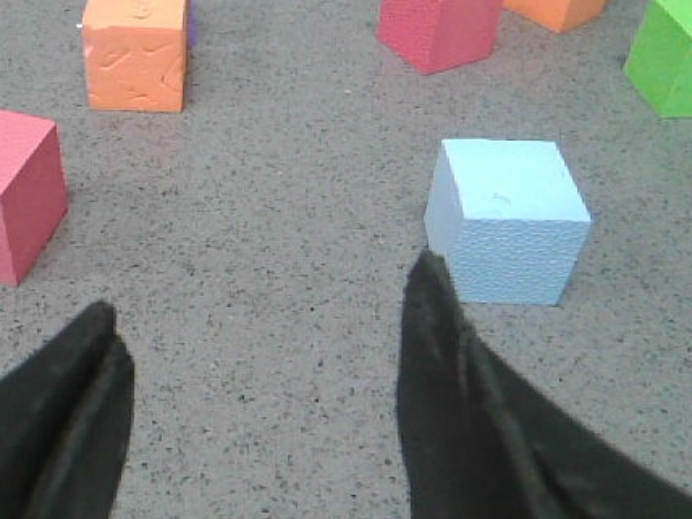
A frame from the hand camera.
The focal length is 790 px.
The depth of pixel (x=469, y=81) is fifty-six centimetres.
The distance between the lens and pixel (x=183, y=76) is forty-nine centimetres.
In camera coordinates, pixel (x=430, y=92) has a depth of fifty-five centimetres.
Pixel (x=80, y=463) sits nine centimetres from the camera.
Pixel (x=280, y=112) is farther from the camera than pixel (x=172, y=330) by fourteen centimetres.
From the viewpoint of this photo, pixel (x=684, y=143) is fifty-four centimetres away.
